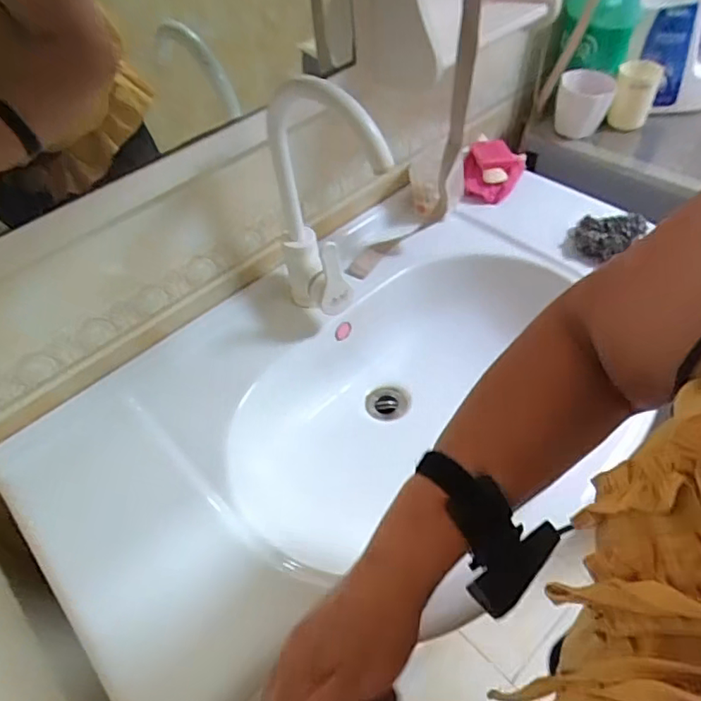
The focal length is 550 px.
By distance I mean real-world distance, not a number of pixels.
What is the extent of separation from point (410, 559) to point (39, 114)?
110.1 cm

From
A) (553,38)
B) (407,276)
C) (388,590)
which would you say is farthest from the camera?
(553,38)

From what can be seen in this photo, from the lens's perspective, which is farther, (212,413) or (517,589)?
(212,413)

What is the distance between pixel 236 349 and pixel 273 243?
0.167 metres

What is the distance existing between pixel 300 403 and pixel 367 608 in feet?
1.471

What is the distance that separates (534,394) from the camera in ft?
1.318

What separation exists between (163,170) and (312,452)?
1.294ft

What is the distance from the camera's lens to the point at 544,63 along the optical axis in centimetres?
100.4

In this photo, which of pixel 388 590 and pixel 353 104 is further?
pixel 353 104

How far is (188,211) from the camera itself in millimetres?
677

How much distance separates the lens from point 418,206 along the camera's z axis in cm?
92.0

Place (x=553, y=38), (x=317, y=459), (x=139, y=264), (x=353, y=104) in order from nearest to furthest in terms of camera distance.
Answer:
(x=353, y=104) → (x=139, y=264) → (x=317, y=459) → (x=553, y=38)

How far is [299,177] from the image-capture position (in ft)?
2.606

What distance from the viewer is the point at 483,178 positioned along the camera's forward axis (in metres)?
0.934

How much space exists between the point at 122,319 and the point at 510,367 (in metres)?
0.495

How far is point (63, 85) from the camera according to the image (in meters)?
1.002

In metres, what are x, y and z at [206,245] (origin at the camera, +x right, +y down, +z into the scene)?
(-0.191, -0.139, 0.729)

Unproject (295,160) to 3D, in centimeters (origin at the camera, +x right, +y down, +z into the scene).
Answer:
(-7.7, -26.5, 76.6)

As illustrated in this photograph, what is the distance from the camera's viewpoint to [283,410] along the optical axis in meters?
0.755

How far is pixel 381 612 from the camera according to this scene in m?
0.342

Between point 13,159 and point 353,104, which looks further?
point 13,159

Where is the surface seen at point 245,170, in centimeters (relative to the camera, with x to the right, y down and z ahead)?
(-13.3, -22.9, 69.7)
